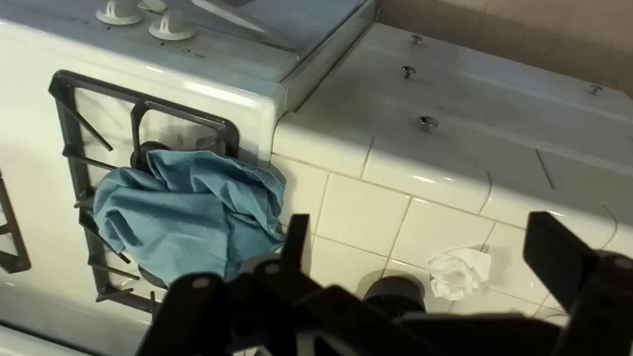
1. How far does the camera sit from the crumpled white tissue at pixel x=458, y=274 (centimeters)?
Close to 56.5 centimeters.
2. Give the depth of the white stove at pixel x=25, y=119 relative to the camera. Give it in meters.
It's 0.569 meters away.
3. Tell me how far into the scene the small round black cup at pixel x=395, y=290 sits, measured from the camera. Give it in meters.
Its depth is about 0.587 meters.
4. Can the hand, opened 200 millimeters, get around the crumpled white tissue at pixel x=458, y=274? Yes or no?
Yes
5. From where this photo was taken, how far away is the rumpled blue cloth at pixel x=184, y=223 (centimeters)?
Estimated at 51.2 centimeters.
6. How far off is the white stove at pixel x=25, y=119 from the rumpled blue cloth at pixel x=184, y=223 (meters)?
About 0.292 meters apart.
